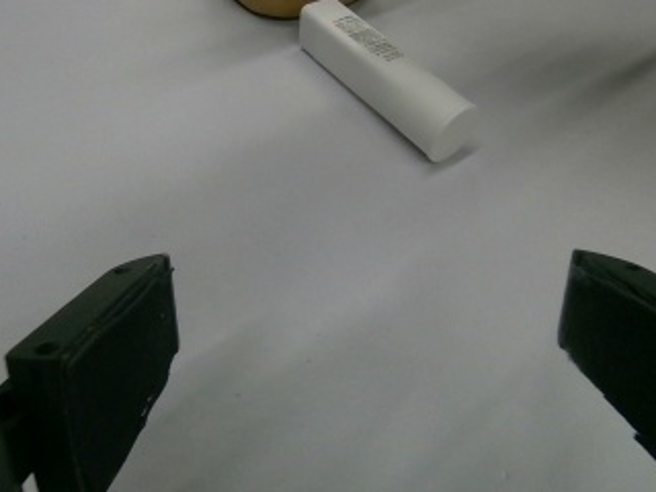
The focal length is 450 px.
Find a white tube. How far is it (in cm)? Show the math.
Location: (429, 111)
Opposite edges: (364, 99), (403, 54)
Size in the image = √((403 - 364)² + (99 - 54)²) = 60 px
Real size ≈ 2.2 cm
Distance = focal length · real size / size in the image = 450 · 2.2 / 60 = 16.5 cm
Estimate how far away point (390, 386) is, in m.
0.121
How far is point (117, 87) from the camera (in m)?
0.177
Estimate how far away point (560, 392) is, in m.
0.125
